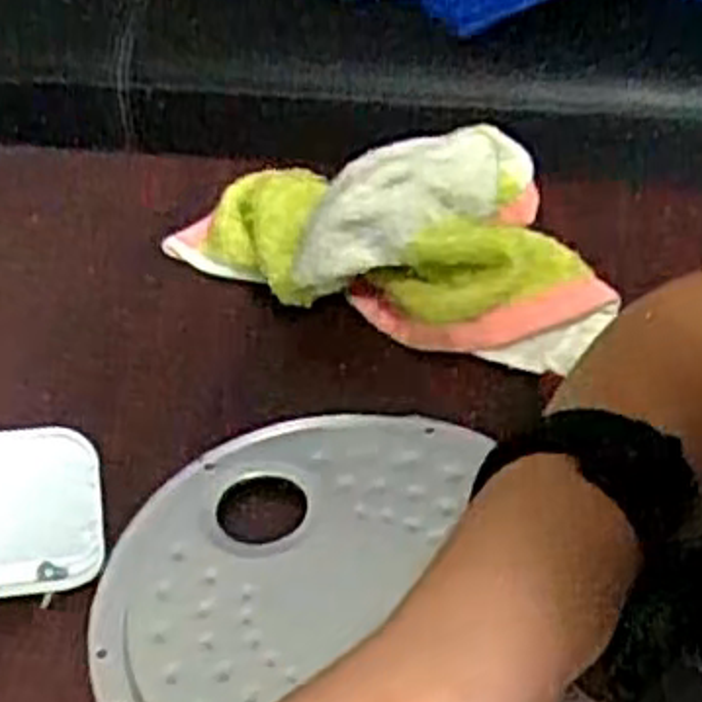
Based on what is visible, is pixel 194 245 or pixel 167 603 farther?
pixel 194 245

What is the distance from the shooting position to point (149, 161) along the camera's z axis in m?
0.65

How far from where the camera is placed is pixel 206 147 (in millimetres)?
659

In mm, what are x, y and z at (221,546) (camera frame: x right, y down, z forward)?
(-47, 72, 432)

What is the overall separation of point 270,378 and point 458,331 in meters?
0.13

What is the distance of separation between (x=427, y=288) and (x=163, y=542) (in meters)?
0.16

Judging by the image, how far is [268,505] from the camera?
447 mm

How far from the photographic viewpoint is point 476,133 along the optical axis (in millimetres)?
547

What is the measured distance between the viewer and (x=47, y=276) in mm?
614

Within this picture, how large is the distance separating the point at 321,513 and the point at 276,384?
0.549ft

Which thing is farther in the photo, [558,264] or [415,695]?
[558,264]

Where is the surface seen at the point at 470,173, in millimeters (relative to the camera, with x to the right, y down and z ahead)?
(54, -80, 534)

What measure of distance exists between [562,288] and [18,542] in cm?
24.5

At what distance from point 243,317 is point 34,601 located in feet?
0.66

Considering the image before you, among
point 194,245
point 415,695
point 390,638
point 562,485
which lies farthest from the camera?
point 194,245

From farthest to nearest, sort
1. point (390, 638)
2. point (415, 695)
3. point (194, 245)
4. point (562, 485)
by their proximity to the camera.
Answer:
point (194, 245) > point (562, 485) > point (390, 638) > point (415, 695)

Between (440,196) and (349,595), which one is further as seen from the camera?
(440,196)

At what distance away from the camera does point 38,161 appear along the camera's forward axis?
0.66 m

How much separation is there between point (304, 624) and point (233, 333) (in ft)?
0.70

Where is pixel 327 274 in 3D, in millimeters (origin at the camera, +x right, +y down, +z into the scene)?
(-10, -33, 512)

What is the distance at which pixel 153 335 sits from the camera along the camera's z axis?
0.61 meters

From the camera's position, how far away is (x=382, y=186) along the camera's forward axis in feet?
1.64

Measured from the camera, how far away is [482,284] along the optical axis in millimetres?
498
